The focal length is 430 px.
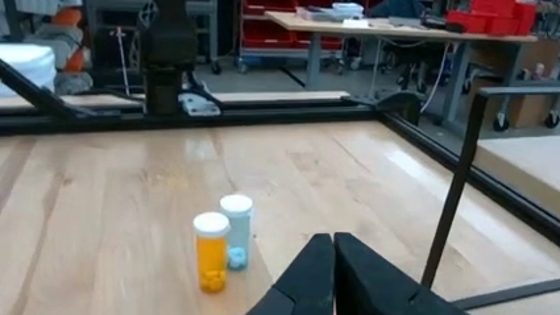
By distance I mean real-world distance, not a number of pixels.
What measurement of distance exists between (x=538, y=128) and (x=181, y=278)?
3783 mm

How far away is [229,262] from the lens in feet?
1.186

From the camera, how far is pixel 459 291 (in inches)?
13.89

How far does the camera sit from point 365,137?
0.680m

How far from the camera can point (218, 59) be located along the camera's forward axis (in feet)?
15.317

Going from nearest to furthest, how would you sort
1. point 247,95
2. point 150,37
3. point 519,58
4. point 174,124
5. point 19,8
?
point 150,37
point 174,124
point 247,95
point 19,8
point 519,58

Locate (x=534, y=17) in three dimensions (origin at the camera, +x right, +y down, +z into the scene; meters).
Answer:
(1.700, -0.932, 2.838)

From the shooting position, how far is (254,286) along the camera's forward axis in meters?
0.346

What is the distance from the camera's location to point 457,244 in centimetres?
41.7

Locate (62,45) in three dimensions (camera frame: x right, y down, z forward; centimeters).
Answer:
(-132.1, -67.8, 263.9)

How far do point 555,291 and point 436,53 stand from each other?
123.07 inches

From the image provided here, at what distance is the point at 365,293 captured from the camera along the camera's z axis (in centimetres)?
7.3

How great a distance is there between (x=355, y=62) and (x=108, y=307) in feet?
15.576

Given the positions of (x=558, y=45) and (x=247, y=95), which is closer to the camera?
(x=247, y=95)

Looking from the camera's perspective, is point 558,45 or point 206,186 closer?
point 206,186

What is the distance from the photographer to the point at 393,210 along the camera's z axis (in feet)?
1.552

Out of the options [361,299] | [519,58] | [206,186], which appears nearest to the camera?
[361,299]

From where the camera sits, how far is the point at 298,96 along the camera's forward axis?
2.751ft

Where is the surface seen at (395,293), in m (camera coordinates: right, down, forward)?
(0.019, 0.023, 0.070)

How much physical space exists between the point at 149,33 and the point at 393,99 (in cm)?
41.7

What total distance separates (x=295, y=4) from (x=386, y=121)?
12.973 feet

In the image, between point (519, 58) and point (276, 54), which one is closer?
point (519, 58)

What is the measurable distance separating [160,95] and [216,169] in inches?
7.17
